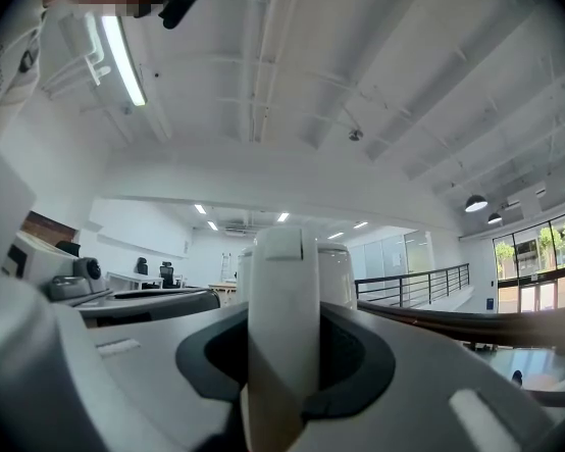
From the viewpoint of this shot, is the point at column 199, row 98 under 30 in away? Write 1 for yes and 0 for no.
0
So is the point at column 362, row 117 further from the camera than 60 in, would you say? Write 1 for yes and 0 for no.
1
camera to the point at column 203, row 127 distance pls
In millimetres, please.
It's about 2193 mm away.
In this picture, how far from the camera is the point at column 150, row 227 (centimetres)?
Roughly 360.3 cm from the viewpoint.
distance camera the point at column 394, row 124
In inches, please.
Maybe 81.1 in.
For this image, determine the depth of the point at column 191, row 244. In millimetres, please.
The depth is 5517 mm.
